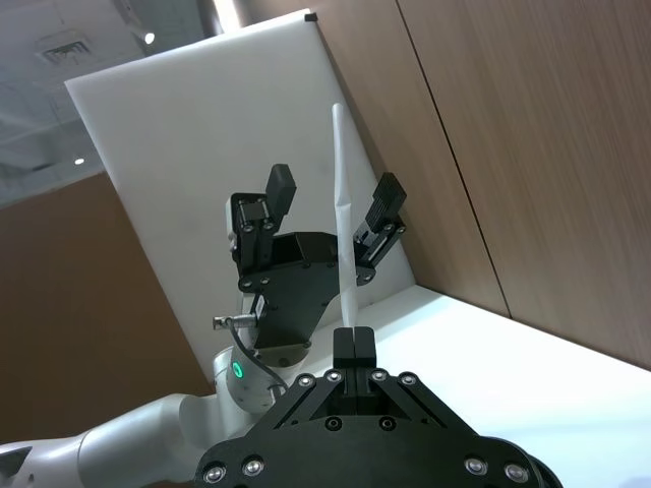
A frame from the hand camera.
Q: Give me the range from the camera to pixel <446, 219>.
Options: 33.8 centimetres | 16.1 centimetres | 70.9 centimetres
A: 70.9 centimetres
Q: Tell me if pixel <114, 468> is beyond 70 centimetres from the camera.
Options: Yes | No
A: No
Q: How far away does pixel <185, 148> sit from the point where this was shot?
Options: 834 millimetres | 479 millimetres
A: 834 millimetres
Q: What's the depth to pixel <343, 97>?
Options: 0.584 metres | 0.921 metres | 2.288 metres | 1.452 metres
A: 0.921 metres
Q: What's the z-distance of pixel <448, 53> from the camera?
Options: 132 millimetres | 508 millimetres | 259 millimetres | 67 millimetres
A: 508 millimetres
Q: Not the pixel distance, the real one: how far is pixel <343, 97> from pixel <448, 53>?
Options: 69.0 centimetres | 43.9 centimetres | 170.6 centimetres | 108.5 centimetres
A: 43.9 centimetres
